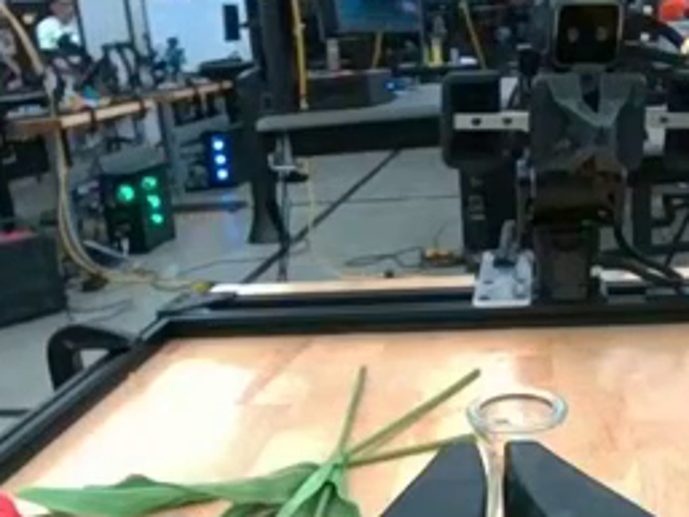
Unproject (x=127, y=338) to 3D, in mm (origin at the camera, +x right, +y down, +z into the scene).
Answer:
(-179, 69, 736)

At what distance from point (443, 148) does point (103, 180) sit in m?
4.587

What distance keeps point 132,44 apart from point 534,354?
5.197 m

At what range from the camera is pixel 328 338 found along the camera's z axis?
2.513 ft

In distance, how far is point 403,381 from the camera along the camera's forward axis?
649 mm

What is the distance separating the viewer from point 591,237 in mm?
730

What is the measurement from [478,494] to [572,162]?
469 mm

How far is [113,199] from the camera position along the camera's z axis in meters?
4.978

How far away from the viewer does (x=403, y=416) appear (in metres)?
0.581

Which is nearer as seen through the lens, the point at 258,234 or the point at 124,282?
the point at 124,282

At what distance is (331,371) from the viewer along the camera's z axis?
69.0 cm

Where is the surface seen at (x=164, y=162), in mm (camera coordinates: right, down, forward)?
(-1039, -551, 5273)

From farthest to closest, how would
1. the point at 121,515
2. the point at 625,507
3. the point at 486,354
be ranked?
the point at 486,354
the point at 121,515
the point at 625,507

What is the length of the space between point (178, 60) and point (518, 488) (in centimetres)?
576.7

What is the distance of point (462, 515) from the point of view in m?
0.079

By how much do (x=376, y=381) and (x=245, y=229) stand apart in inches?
182.86

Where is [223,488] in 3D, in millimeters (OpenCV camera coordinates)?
(-69, 134, 501)

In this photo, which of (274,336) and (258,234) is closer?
(274,336)

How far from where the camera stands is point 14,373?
334.2 cm

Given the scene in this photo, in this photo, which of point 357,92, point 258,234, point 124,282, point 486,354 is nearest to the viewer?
point 486,354

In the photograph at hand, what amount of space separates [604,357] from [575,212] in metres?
0.134

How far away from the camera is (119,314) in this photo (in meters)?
3.837

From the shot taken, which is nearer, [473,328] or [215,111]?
[473,328]
